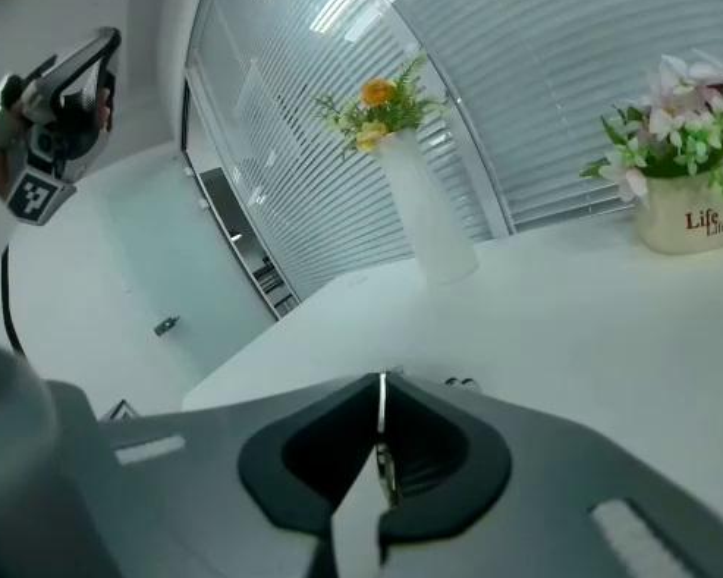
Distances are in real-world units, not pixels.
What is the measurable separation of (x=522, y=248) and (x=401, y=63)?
425 millimetres

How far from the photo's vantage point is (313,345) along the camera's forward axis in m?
0.394

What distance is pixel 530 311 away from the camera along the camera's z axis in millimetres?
189

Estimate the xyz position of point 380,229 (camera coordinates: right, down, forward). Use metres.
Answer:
(0.051, -0.161, 0.582)

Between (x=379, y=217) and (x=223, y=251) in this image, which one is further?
(x=223, y=251)

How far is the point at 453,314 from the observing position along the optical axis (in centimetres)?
26.1

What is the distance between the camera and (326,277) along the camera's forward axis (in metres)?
0.896

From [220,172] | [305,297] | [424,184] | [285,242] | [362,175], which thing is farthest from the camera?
[220,172]

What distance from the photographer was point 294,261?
3.341 feet

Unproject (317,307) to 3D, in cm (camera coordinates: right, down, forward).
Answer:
(-11.7, 4.9, 58.7)

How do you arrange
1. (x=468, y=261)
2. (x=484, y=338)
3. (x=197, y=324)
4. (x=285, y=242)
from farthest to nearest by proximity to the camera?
1. (x=197, y=324)
2. (x=285, y=242)
3. (x=468, y=261)
4. (x=484, y=338)

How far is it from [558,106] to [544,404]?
0.416 meters

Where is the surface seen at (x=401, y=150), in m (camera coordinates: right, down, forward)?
(0.053, -0.191, 0.267)

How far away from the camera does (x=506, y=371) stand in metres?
0.155

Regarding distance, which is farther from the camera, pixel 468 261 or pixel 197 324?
pixel 197 324

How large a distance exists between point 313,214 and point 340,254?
6.80 inches

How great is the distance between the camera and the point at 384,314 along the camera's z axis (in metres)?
0.359

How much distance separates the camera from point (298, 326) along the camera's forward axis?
53.1 cm

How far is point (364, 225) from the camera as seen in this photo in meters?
0.611

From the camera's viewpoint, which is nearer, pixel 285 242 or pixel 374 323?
pixel 374 323

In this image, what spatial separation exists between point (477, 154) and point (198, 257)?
2.109 metres

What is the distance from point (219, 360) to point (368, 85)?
2130 mm

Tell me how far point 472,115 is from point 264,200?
2.989 ft
